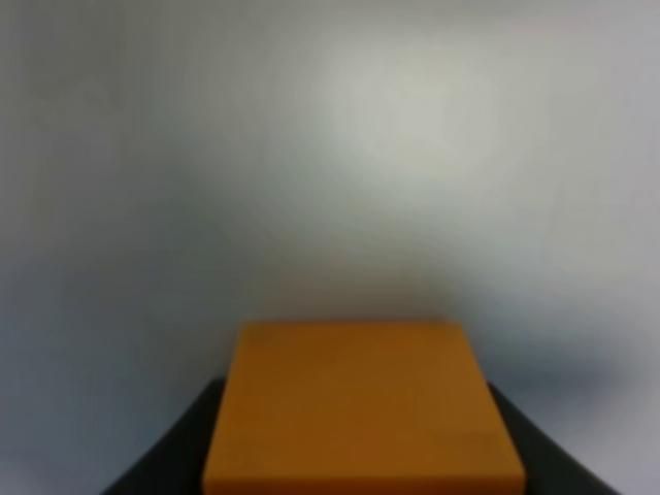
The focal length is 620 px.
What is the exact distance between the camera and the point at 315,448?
88 millimetres

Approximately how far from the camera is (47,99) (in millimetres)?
100

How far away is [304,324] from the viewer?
0.389ft

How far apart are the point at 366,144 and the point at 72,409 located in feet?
0.24

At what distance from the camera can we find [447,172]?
110 millimetres

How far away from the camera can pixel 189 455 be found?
0.301 ft

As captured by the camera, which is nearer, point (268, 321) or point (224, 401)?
point (224, 401)

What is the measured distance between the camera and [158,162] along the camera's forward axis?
0.345 ft

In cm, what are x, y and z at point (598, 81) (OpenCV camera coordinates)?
(4.4, -2.8, 10.6)

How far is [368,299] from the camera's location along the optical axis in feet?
0.39

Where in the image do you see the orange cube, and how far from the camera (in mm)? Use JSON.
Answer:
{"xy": [361, 407], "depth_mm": 96}

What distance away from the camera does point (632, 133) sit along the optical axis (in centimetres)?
10.9

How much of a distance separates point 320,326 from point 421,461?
38 mm

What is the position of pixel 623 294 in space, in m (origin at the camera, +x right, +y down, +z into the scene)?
(0.055, 0.008, 0.122)

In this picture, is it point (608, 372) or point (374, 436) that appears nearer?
point (374, 436)

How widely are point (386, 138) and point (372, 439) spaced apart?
0.161 feet

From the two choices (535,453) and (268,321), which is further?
(268,321)
